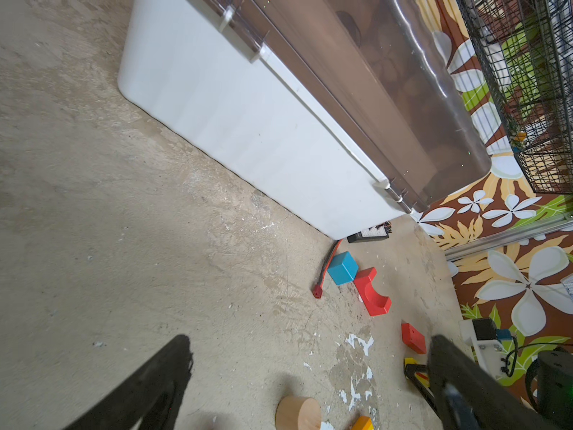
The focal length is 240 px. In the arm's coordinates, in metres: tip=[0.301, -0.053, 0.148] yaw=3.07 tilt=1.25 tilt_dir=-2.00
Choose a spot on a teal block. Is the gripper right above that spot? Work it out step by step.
Teal block: pixel (343, 268)
Spot straight below the gripper: (167, 376)
Offset right in the image ≈ 0.181 m
Offset up in the image ≈ 0.122 m
Image right, in the arm's axes = (cos(yaw), sin(yaw)) = (cos(3.07), sin(3.07)) = (-0.997, 0.072)
Image up, in the arm's axes = (-sin(yaw), cos(yaw)) = (-0.072, -0.997)
Move = offset right · image right + offset up · image up = 0.181 · (-0.997, 0.072) + 0.122 · (-0.072, -0.997) = (-0.189, -0.109) m
New position = tip + move = (0.301, -0.053) + (-0.189, -0.109) = (0.112, -0.162) m
Length of the move = √((-0.189)² + (-0.109)²) = 0.218 m
Lined up (within 0.02 m)? 0.218 ≥ 0.02, so no
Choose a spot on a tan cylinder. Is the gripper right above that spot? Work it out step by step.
Tan cylinder: pixel (297, 414)
Spot straight below the gripper: (167, 376)
Offset right in the image ≈ 0.102 m
Offset up in the image ≈ -0.023 m
Image right, in the arm's axes = (cos(yaw), sin(yaw)) = (cos(3.07), sin(3.07)) = (-0.997, 0.072)
Image up, in the arm's axes = (-sin(yaw), cos(yaw)) = (-0.072, -0.997)
Move = offset right · image right + offset up · image up = 0.102 · (-0.997, 0.072) + (-0.023) · (-0.072, -0.997) = (-0.100, 0.030) m
New position = tip + move = (0.301, -0.053) + (-0.100, 0.030) = (0.201, -0.023) m
Length of the move = √((-0.100)² + 0.030²) = 0.104 m
Lined up (within 0.02 m)? 0.104 ≥ 0.02, so no
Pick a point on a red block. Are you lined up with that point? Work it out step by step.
Red block: pixel (412, 337)
Spot straight below the gripper: (167, 376)
Offset right in the image ≈ 0.389 m
Offset up in the image ≈ 0.068 m
Image right, in the arm's axes = (cos(yaw), sin(yaw)) = (cos(3.07), sin(3.07)) = (-0.997, 0.072)
Image up, in the arm's axes = (-sin(yaw), cos(yaw)) = (-0.072, -0.997)
Move = offset right · image right + offset up · image up = 0.389 · (-0.997, 0.072) + 0.068 · (-0.072, -0.997) = (-0.393, -0.040) m
New position = tip + move = (0.301, -0.053) + (-0.393, -0.040) = (-0.092, -0.093) m
Length of the move = √((-0.393)² + (-0.040)²) = 0.395 m
Lined up (within 0.02 m)? 0.395 ≥ 0.02, so no
